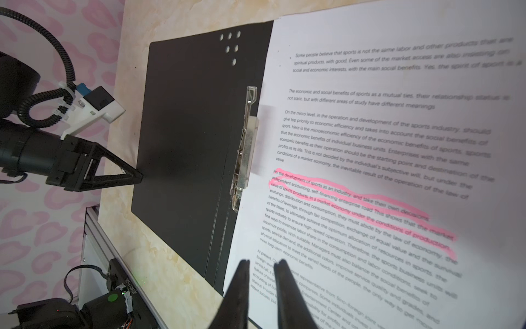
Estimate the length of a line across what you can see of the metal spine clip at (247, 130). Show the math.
Physical size ~ 13.7 cm
Edges: (235, 211), (255, 87)
Size in pixels = sqrt((255 - 235)**2 + (211 - 87)**2) = 126 px
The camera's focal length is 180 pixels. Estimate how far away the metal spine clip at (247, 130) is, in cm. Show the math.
Distance = focal length * physical size / size in pixels = 180 * 13.7 / 126 = 19.6 cm
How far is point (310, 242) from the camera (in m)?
0.171
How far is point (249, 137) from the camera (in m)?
0.205
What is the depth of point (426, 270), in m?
0.126
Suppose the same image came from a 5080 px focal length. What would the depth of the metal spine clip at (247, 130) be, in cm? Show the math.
Distance = focal length * physical size / size in pixels = 5080 * 13.7 / 126 = 552.3 cm
